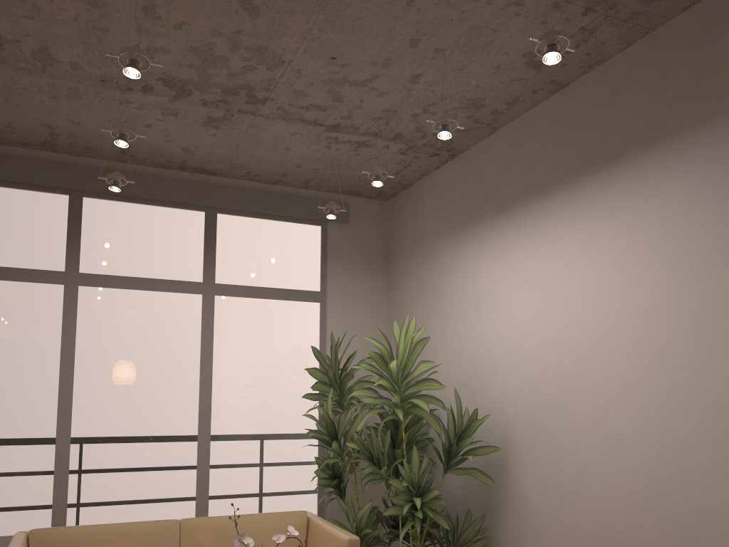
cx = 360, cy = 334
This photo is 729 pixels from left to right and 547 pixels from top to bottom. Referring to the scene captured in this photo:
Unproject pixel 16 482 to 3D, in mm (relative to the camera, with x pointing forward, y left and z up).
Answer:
(4469, 2447, -1052)

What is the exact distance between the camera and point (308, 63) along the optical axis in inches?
136

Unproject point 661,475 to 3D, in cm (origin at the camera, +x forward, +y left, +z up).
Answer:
(297, -143, -67)

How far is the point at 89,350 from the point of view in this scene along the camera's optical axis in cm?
474

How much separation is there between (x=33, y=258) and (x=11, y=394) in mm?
1010

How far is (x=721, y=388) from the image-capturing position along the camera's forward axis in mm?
2712

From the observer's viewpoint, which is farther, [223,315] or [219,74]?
[223,315]

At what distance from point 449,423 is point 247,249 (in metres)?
2.34

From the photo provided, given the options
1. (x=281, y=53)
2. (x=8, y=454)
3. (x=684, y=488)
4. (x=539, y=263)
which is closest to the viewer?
(x=684, y=488)

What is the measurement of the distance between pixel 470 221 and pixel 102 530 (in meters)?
3.14

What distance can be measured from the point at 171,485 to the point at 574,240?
11.3ft

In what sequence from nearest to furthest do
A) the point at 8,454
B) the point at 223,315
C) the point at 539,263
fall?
the point at 539,263 → the point at 8,454 → the point at 223,315

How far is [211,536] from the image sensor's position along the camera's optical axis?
12.4 feet

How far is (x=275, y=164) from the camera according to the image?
4966mm

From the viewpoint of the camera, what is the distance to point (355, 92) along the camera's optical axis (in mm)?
3784

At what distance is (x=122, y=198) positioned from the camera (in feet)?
16.1

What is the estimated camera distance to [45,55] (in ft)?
11.2

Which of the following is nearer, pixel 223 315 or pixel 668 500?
pixel 668 500

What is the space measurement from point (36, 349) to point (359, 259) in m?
2.73

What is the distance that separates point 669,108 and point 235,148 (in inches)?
115

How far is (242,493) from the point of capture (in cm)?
510

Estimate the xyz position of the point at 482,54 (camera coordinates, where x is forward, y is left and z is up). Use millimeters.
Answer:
(3356, -655, 1495)

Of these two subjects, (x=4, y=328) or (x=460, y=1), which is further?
(x=4, y=328)
